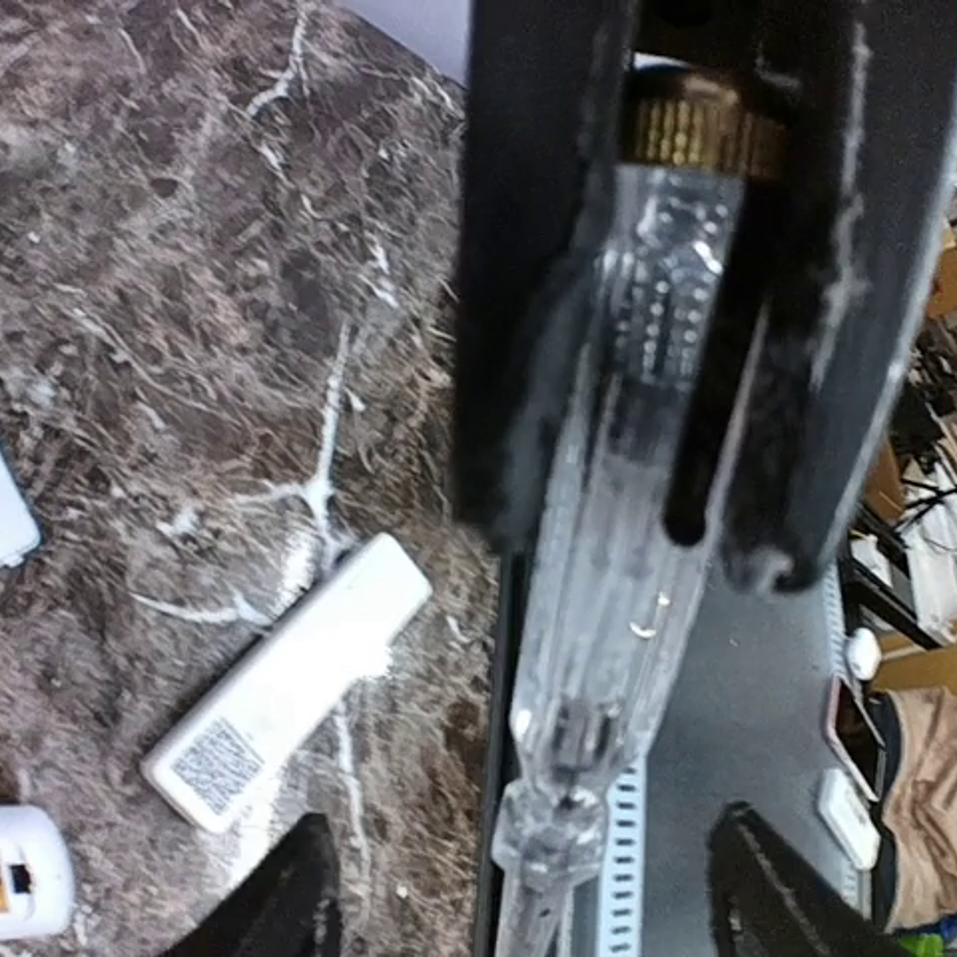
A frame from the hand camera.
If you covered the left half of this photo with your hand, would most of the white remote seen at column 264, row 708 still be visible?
no
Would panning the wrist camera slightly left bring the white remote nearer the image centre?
yes
